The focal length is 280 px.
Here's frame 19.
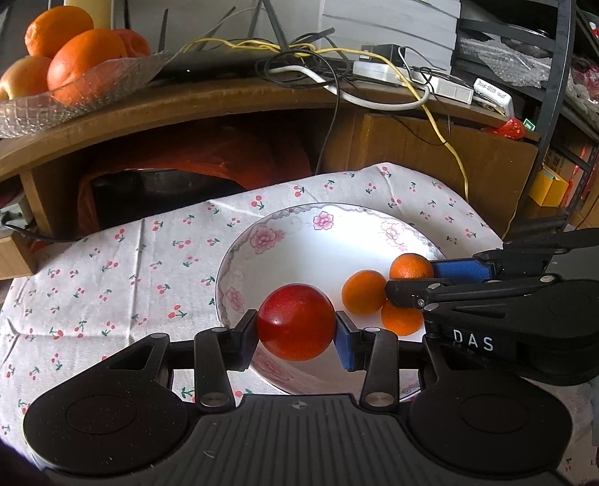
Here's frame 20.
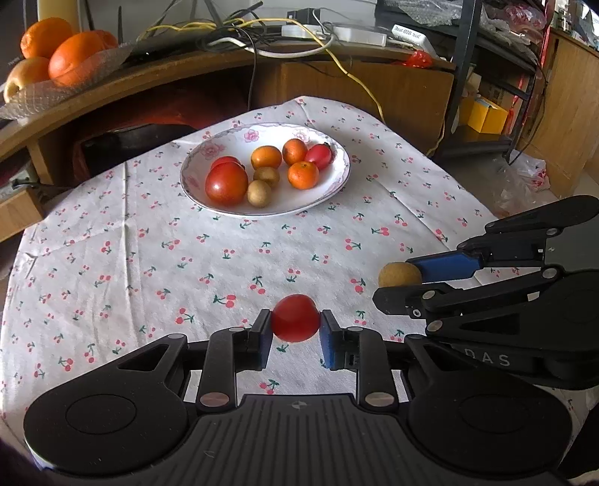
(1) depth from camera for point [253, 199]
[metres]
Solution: 0.260
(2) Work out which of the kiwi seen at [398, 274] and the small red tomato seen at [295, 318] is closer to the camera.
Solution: small red tomato
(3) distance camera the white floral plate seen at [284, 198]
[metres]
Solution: 0.284
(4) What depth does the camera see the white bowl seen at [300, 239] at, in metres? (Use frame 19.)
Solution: 0.248
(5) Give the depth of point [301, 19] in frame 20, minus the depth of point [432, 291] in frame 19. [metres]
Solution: 0.326
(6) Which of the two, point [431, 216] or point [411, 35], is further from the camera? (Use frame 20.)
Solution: point [411, 35]
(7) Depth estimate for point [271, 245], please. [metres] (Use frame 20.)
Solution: 0.254
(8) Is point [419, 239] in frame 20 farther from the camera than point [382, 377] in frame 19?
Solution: yes
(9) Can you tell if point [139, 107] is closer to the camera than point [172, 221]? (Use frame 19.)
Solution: yes
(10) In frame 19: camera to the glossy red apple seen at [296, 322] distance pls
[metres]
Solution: 0.125
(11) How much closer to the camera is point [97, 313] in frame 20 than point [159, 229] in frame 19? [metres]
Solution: 0.072
